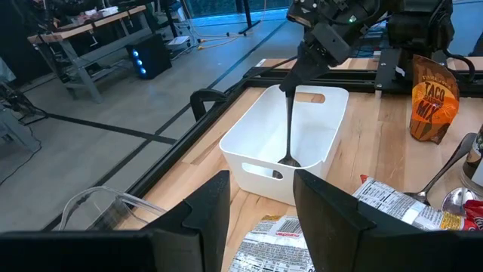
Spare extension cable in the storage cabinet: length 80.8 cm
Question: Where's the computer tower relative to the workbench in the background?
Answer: on the floor next to the workbench

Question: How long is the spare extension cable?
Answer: 80.8 cm

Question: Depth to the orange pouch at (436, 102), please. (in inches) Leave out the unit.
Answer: 13.4

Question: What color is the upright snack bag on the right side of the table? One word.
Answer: orange

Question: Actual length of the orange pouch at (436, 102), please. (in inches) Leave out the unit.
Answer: 4.6

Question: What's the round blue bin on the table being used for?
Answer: The bin on the table is white and roughly rectangular, not round and blue.

